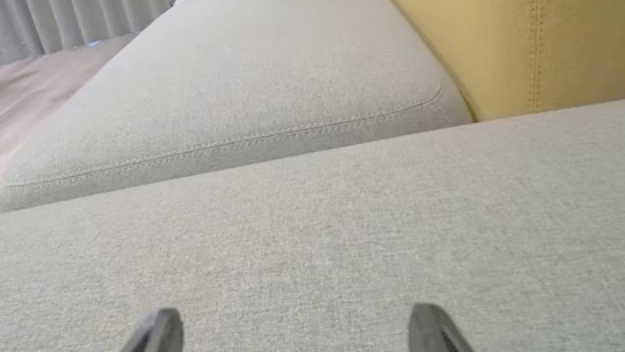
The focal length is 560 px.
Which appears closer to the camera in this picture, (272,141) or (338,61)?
(272,141)

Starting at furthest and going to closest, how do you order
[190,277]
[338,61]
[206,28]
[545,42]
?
[206,28]
[338,61]
[545,42]
[190,277]

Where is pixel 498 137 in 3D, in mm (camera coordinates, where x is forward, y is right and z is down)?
(376, 119, -23)

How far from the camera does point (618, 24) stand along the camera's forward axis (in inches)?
20.00

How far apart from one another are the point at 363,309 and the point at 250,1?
988 mm

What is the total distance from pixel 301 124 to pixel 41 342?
0.394 meters

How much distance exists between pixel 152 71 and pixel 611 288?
688 mm

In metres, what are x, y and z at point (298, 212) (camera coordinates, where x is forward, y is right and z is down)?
(0.322, -0.008, 0.021)

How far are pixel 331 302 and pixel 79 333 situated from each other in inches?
4.76

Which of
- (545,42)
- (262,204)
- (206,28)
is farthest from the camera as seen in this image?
(206,28)

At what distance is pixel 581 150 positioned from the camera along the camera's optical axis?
13.22 inches

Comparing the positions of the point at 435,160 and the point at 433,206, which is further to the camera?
the point at 435,160

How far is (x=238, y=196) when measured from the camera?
1.201ft

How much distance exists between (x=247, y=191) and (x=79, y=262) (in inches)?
4.49

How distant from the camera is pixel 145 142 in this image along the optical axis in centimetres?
62.5

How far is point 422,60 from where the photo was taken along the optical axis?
2.298ft

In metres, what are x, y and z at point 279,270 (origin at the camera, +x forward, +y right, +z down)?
(0.269, -0.016, 0.045)

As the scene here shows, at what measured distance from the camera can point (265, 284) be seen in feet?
0.854

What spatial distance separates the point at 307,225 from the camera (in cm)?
30.3

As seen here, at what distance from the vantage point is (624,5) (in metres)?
0.501

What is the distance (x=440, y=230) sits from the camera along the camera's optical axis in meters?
0.278

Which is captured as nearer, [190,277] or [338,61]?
[190,277]

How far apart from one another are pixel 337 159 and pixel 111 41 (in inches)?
140.20
